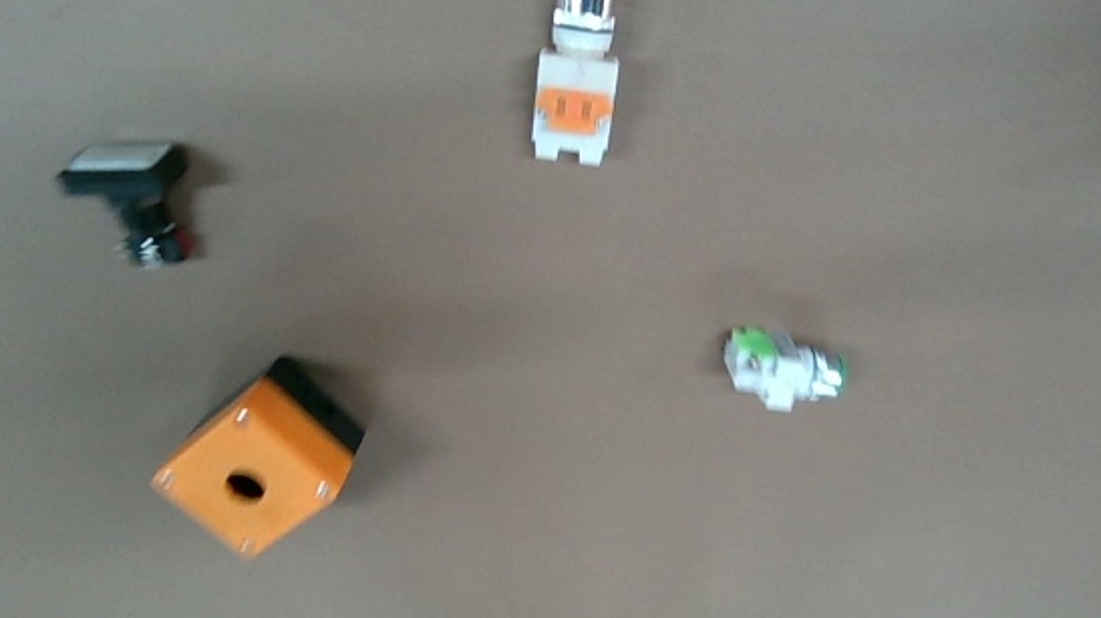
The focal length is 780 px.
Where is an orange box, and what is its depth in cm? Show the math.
Pixel: (264, 464)
Edges: (204, 525), (329, 399)
Apparent size = sqrt((329 - 204)**2 + (525 - 399)**2) = 177 px
Actual size ~ 9.8 cm
Distance = focal length * actual size / apparent size = 780 * 9.8 / 177 = 43.2 cm
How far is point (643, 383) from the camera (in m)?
0.465
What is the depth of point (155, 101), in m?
0.391
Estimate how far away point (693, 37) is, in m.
0.373
